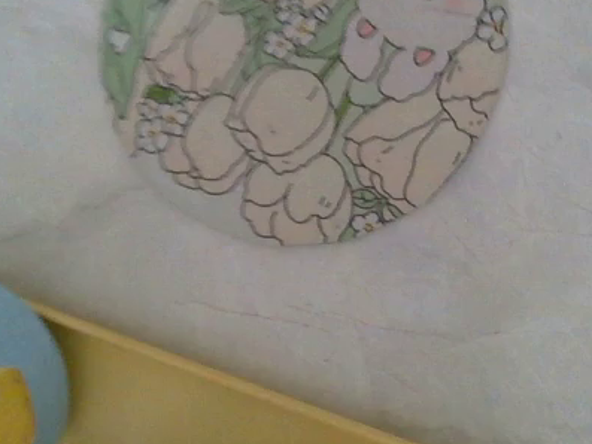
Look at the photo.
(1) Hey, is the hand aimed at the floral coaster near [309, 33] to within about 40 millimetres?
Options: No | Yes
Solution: Yes
